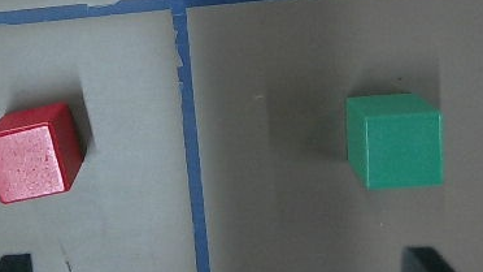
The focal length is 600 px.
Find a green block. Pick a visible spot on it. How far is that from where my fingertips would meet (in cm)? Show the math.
Where the fingertips would meet: at (212, 264), depth ~ 16.0 cm
Green block: at (394, 130), depth ~ 38.2 cm
Forward = object depth - fingertip depth = 38.2 - 16.0 = 22.2 cm
Right of the fingertips ~ 13.2 cm
Down from the fingertips ~ -0.5 cm
Distance = sqrt(forward**2 + right**2 + down**2) = sqrt(22.2**2 + 13.2**2 + (-0.5)**2) = 25.8 cm
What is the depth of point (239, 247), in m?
0.454
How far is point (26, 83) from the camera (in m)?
0.439
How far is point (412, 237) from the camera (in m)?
0.447
